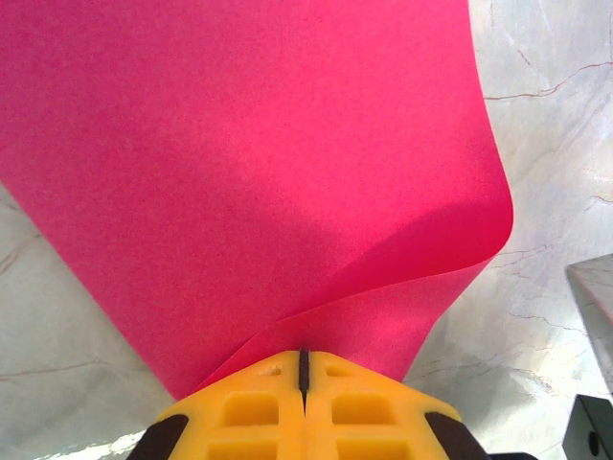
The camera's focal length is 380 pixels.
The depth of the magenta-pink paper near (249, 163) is 2.7 inches.
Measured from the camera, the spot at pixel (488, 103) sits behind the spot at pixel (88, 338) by 1.1 inches.
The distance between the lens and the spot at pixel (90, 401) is 2.8 inches.
